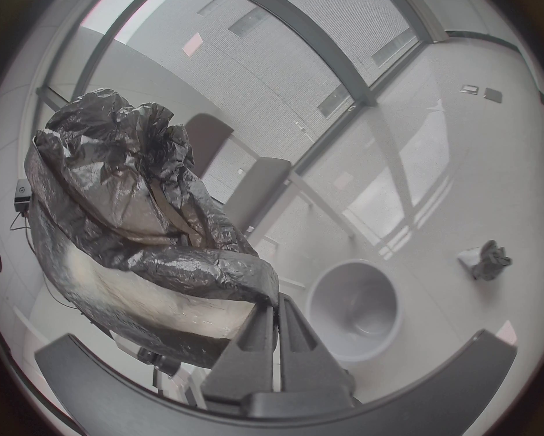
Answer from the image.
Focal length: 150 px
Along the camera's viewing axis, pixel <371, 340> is 33.8 cm out.
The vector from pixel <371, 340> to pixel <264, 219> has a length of 52.2 cm.
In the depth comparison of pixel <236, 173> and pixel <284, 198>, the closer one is pixel <284, 198>.
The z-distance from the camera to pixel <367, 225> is 56.8 cm.
